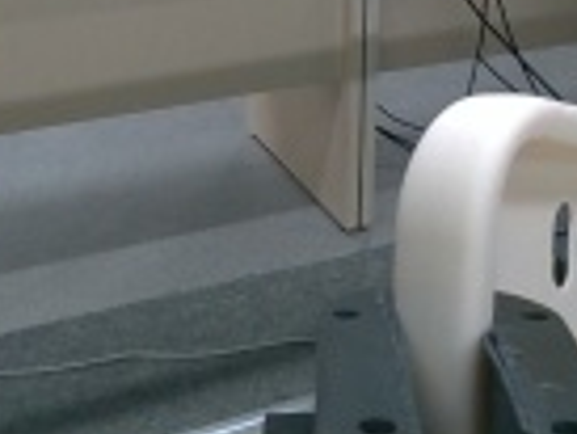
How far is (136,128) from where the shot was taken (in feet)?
7.796

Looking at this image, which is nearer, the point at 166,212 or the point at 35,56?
the point at 35,56

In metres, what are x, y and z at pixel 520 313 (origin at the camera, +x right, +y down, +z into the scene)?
(0.027, 0.011, 0.104)

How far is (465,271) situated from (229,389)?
1.406 metres

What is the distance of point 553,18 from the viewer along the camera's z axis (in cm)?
181.8

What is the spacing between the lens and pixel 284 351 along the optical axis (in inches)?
61.17

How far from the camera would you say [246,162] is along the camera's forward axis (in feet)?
7.218

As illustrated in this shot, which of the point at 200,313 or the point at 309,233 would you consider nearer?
the point at 200,313

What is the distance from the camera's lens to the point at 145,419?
1419mm

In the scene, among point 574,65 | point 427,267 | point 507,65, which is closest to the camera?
point 427,267

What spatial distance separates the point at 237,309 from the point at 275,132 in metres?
0.616

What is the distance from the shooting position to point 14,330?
1635 millimetres

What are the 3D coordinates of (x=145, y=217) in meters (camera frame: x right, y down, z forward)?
(-0.301, 0.004, 1.984)

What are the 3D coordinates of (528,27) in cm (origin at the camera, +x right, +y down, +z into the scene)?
(47.4, -37.0, 180.7)

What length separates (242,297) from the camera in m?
1.703

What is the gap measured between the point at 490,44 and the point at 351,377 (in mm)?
1766

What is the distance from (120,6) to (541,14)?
0.813m

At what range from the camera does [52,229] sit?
6.396ft

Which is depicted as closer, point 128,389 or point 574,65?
point 128,389

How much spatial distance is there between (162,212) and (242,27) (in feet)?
1.711

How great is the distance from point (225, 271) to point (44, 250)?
37.8 cm

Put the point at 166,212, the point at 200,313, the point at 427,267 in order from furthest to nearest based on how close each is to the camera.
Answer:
the point at 166,212 > the point at 200,313 > the point at 427,267

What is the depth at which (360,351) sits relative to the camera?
0.095m
